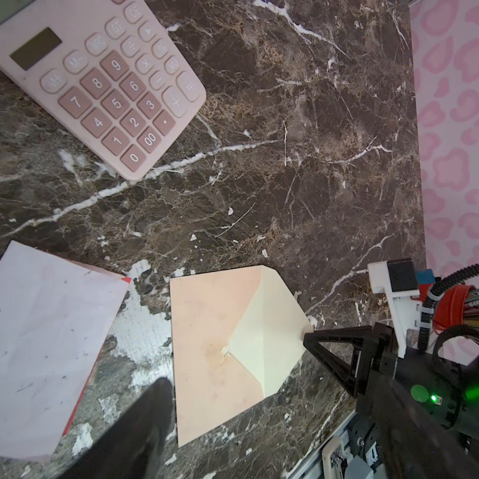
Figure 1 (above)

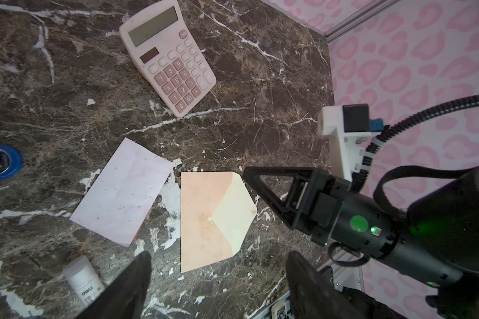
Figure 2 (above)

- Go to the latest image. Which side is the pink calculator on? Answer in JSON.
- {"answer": "left"}
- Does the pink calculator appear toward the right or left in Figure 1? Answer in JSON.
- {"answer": "left"}
